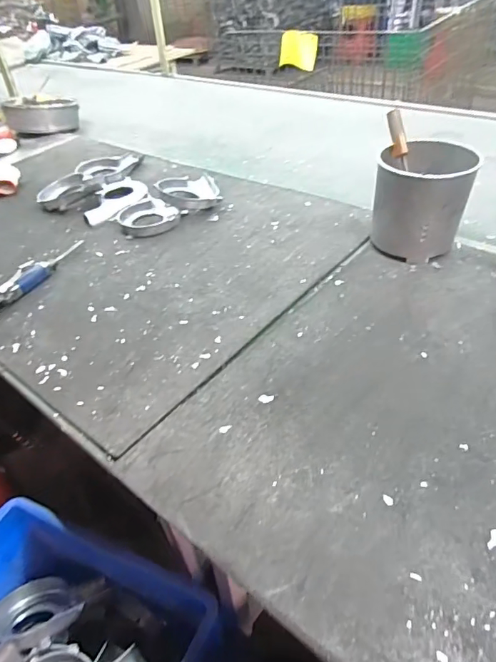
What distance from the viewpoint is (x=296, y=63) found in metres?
2.33

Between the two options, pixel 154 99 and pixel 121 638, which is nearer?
pixel 121 638

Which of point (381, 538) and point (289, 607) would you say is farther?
point (381, 538)

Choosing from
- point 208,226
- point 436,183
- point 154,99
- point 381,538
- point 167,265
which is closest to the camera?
point 381,538

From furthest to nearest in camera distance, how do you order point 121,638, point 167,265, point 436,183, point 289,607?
point 167,265 → point 436,183 → point 121,638 → point 289,607

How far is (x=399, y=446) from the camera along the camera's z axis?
0.60 meters

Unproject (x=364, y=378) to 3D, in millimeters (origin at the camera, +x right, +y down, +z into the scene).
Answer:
(176, 73, 693)

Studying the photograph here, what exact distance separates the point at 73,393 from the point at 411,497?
0.51 m

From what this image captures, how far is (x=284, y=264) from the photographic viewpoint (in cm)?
94.1

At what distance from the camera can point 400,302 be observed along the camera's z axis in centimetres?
82.7

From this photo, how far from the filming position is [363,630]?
43.0 cm

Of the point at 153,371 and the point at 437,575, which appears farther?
the point at 153,371

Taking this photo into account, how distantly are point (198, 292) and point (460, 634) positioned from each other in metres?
0.66

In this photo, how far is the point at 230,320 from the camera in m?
0.81

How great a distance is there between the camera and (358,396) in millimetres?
666

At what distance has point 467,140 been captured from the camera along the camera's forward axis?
1413 mm

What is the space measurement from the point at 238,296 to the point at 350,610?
560mm

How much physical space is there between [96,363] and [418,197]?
64.2cm

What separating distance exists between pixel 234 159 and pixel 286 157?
0.532 feet

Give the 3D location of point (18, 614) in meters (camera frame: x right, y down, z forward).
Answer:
(-0.397, 0.489, 0.741)

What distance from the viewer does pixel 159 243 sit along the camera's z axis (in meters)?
1.05

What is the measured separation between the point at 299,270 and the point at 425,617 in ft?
2.08

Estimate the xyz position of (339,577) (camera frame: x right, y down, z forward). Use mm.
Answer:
(96, 262, 470)
